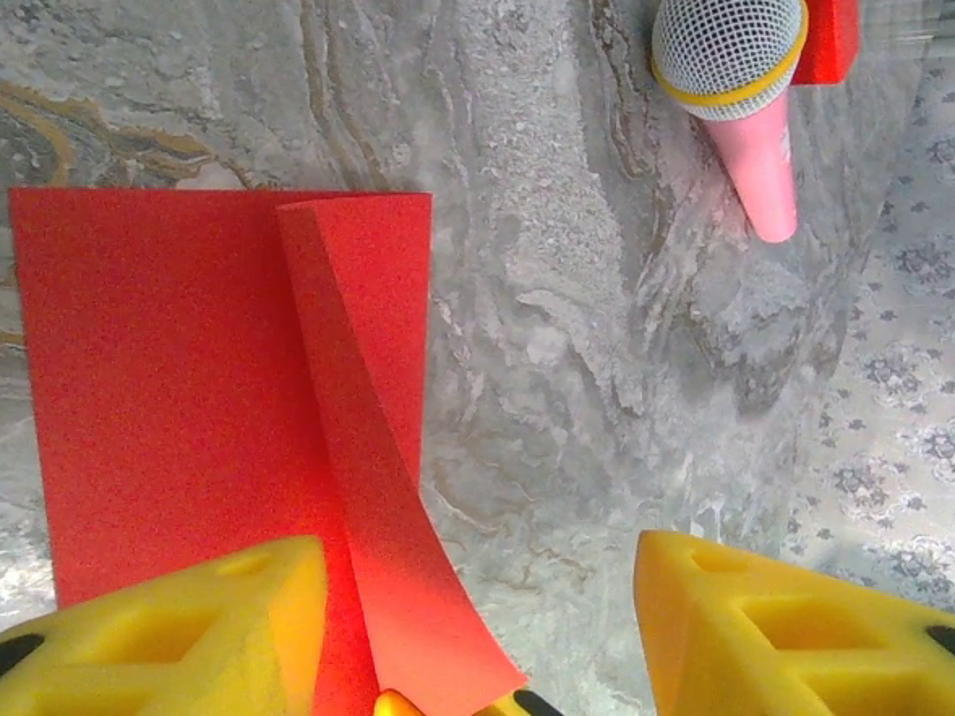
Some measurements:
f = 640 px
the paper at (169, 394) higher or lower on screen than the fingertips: Higher.
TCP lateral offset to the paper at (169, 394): Left: 64 millimetres.
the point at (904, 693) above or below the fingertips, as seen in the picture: Below.
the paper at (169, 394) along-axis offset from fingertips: 45 millimetres.
